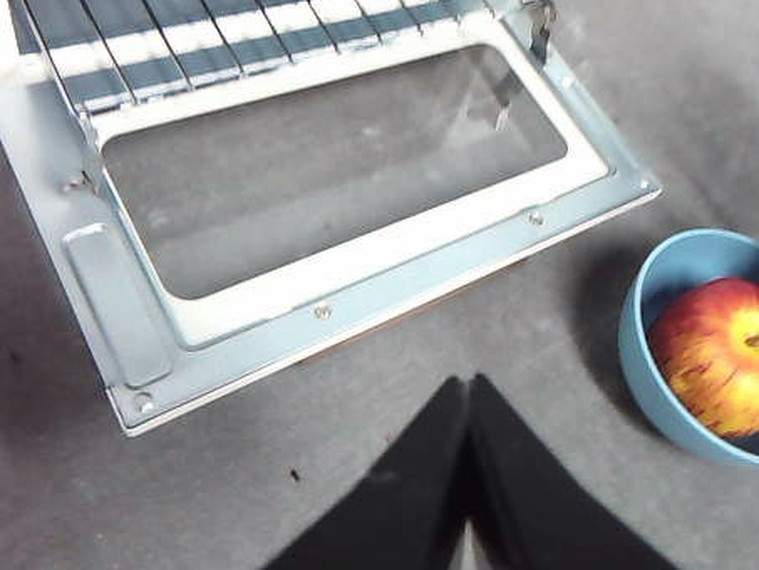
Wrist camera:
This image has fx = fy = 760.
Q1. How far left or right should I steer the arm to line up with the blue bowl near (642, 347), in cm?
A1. Estimate: 7.9 cm to the right.

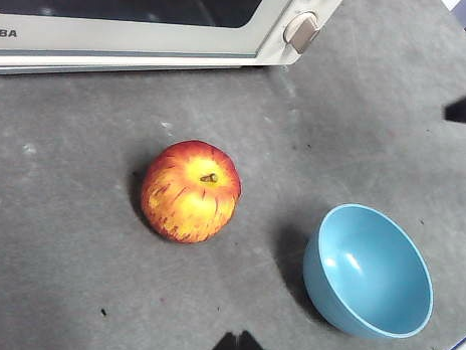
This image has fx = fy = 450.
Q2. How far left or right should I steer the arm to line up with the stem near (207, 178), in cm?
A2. Estimate: 2.4 cm to the left.

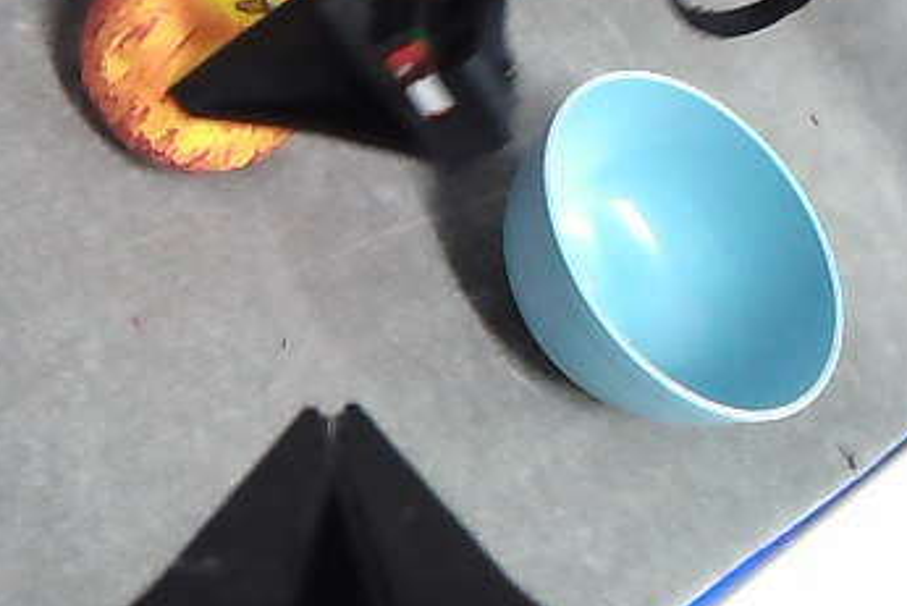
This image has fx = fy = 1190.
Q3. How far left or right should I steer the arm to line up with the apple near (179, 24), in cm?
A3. Estimate: 4.3 cm to the left.

